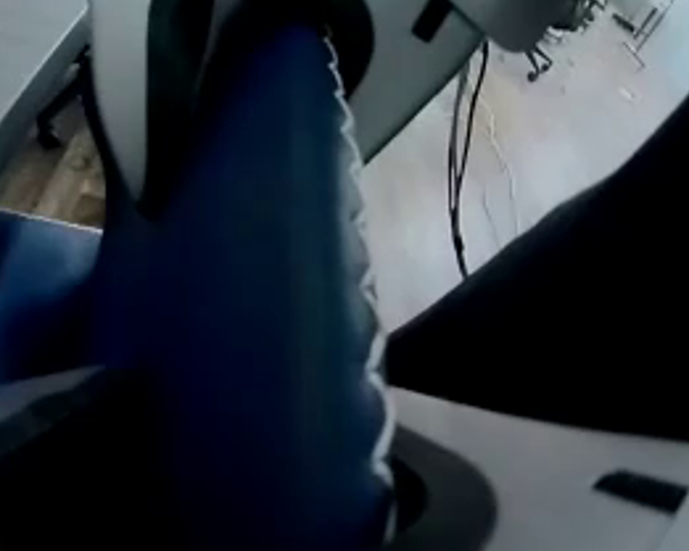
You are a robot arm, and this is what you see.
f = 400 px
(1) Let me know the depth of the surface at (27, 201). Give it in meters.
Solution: 0.74
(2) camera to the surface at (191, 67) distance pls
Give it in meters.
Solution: 0.11
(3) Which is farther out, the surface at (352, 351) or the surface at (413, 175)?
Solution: surface at (413, 175)
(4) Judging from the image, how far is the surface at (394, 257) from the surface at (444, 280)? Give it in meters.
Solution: 0.17
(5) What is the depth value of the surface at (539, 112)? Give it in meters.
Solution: 2.18
